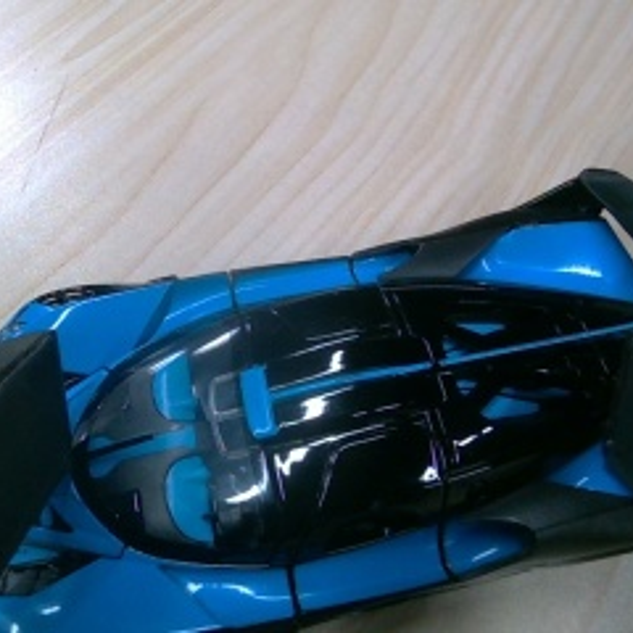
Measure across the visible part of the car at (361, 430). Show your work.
Physical span ≈ 6.2 cm
Edge pixels: (323, 260), (399, 597)
Span in pixels = √((399 − 323)² + (597 − 260)²) = 345 px
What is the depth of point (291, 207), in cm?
15.2
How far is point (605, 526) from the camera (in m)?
0.089
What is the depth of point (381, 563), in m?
0.088
